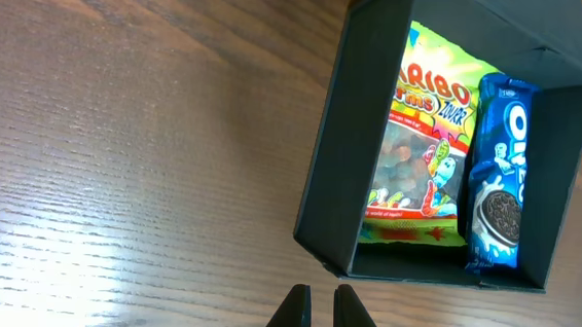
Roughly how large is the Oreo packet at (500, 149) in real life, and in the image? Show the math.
True span ≈ 16.6 cm
Opposite edges: (486, 267), (510, 78)
Span in the image = sqrt((510 - 486)^2 + (267 - 78)^2) = 191 px
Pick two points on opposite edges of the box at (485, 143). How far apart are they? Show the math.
True span ≈ 21.1 cm
Opposite edges: (325, 105), (577, 166)
Span in the image = sqrt((577 - 325)^2 + (166 - 105)^2) = 259 px
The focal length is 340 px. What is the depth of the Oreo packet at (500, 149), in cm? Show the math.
Distance = focal length * true span / span in the image = 340 * 16.6 / 191 = 29.5 cm
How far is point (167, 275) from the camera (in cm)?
22.7
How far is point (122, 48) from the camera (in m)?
0.20
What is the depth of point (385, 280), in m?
0.20
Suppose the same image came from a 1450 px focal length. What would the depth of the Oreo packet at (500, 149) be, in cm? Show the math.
Distance = focal length * true span / span in the image = 1450 * 16.6 / 191 = 126.0 cm
